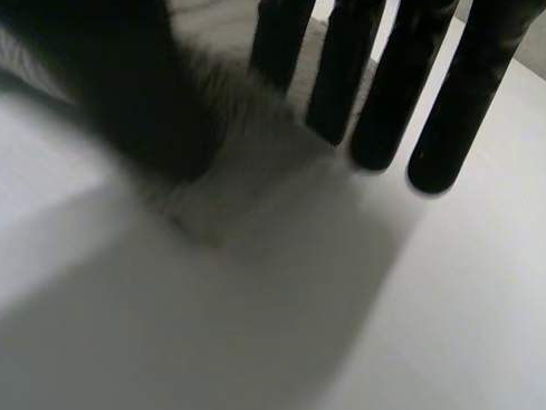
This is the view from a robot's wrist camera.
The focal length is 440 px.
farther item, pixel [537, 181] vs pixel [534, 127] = pixel [534, 127]
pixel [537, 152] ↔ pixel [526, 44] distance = 9.3 in
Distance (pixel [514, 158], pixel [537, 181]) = 1.1 in
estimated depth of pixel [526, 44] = 21.2 in
